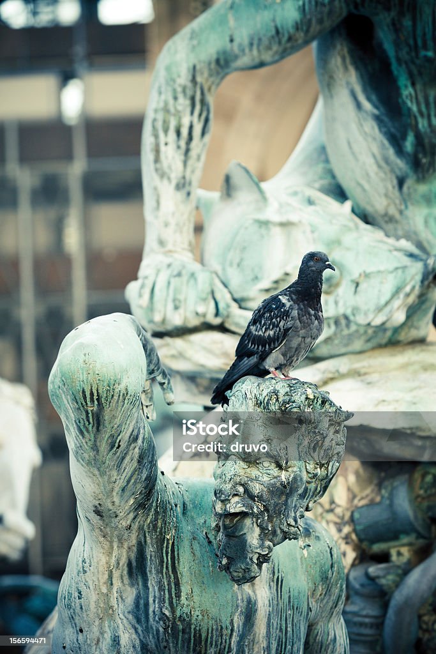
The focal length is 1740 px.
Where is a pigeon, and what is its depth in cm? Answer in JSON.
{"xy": [279, 329], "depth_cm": 295.7}
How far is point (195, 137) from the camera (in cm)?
386.2
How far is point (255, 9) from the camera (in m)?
3.680
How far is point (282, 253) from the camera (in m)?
3.691
